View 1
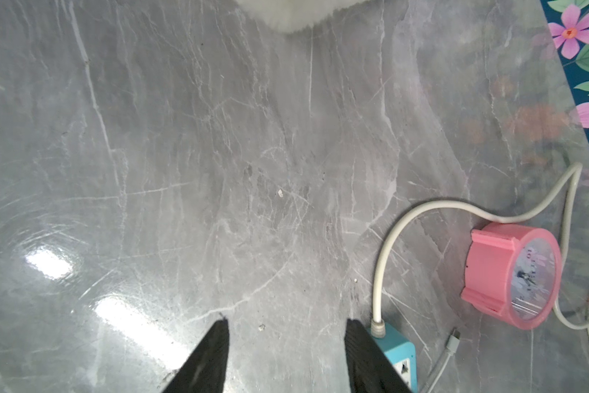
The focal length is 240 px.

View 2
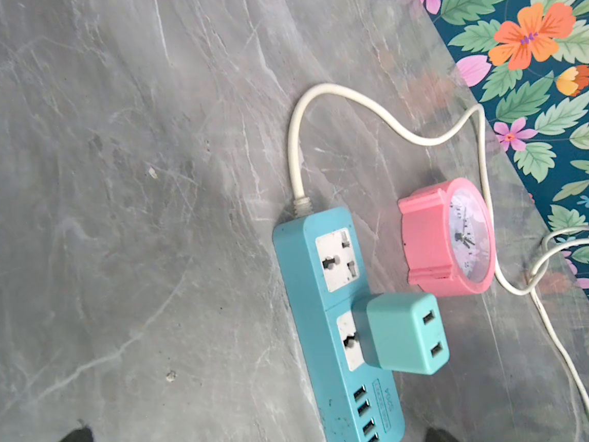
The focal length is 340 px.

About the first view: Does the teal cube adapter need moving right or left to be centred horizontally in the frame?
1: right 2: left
2
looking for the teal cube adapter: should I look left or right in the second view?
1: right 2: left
1
